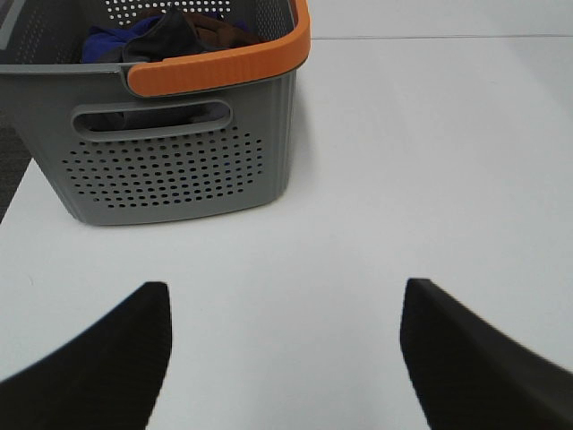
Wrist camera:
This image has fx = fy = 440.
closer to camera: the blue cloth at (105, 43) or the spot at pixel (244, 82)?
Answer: The spot at pixel (244, 82)
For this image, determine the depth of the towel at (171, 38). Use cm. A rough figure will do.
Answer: Approx. 52 cm
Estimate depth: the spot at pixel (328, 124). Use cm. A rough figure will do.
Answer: Approx. 57 cm
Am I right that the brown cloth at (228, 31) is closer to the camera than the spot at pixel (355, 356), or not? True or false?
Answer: False
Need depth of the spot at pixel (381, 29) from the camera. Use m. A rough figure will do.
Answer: Approx. 0.73 m
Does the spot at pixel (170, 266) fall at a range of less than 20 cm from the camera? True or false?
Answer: False
